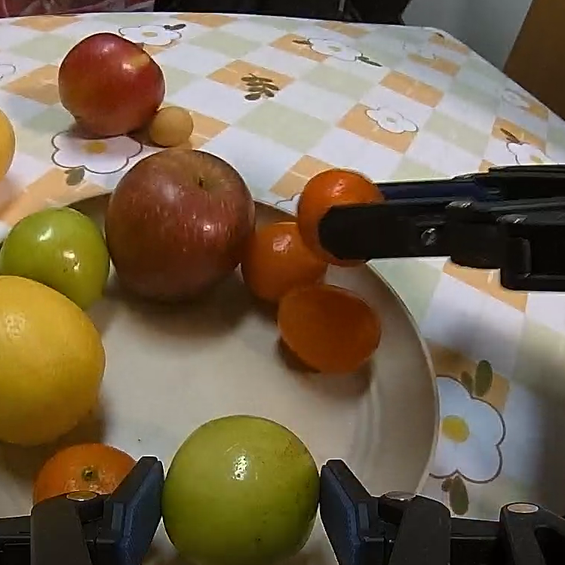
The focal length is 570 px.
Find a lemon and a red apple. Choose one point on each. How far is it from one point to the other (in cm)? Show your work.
Lemon: pixel (21, 360), depth: about 16.1 cm
Red apple: pixel (180, 210), depth: about 21.0 cm
Gap across the image: about 7.0 cm
Depth gap = 21.0 - 16.1 = 4.9 cm
Distance = sqrt(gap across the image^2 + depth gap^2) = sqrt(7.0^2 + 4.9^2) = 8.5 cm
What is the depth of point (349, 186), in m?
0.191
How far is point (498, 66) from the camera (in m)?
1.280
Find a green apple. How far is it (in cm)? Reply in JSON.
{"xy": [243, 486], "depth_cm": 13.2}
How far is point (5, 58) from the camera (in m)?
0.390
